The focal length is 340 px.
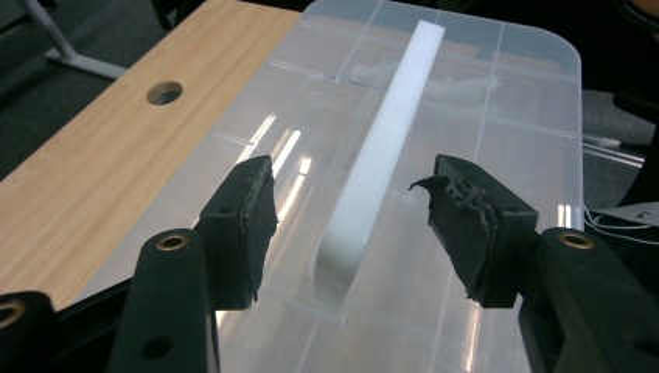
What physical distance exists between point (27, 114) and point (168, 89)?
4.546ft

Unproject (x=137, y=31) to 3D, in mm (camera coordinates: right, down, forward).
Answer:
(-979, -791, 1707)

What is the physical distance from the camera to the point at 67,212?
358 mm

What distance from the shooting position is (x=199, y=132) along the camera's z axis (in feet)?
1.371

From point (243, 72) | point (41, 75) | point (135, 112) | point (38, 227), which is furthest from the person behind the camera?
point (41, 75)

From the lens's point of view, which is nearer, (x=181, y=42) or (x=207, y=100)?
(x=207, y=100)

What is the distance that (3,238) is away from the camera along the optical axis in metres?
0.342

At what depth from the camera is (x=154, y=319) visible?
5.4 centimetres

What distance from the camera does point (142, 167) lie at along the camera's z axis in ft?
1.278

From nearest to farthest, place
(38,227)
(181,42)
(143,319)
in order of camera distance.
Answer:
(143,319) < (38,227) < (181,42)

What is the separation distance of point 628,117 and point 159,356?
1697mm

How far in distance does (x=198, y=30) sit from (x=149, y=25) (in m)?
1.501

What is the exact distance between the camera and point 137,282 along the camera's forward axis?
0.204 feet

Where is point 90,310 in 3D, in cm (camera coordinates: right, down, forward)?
(-4.8, 2.5, 6.7)

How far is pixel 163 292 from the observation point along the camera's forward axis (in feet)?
0.195

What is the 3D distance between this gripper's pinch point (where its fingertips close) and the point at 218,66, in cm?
45.5

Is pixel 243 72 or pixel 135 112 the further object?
pixel 243 72

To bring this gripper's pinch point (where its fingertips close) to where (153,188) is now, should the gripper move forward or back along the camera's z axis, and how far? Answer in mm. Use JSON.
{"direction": "forward", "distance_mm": 264}

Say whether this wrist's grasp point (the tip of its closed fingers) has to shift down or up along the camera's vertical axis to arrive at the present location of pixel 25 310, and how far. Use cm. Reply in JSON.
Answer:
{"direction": "down", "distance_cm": 2.6}

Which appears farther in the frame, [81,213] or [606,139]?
[606,139]

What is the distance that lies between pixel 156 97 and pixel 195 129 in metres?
0.098

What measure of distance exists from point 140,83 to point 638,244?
2.067 ft

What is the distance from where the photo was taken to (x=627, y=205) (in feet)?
1.406

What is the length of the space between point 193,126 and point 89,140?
12.8 centimetres

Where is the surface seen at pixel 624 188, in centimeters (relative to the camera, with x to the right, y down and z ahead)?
(98.4, 0.7, 111.7)

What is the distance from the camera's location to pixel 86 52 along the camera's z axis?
1.620 metres

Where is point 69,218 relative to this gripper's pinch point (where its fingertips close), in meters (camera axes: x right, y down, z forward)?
(-0.280, 0.038, 0.246)
